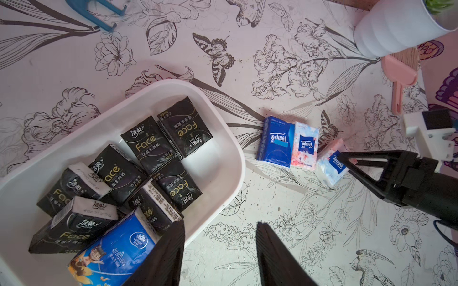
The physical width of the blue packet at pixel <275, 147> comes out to 5 centimeters.
